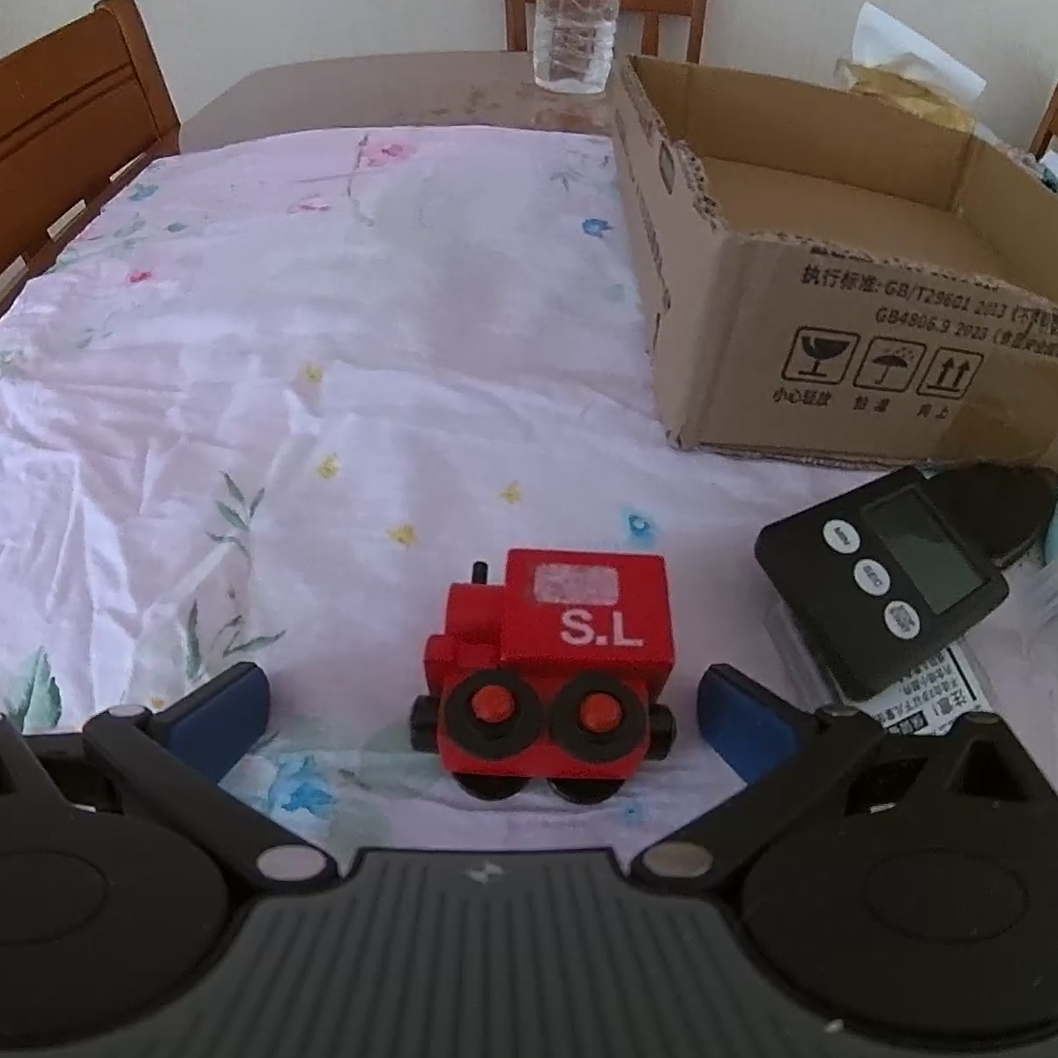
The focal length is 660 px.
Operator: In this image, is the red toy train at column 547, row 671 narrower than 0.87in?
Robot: No.
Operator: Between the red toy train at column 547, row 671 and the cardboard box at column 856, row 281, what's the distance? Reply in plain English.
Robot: Measured point to point, the red toy train at column 547, row 671 and the cardboard box at column 856, row 281 are 4.9in apart.
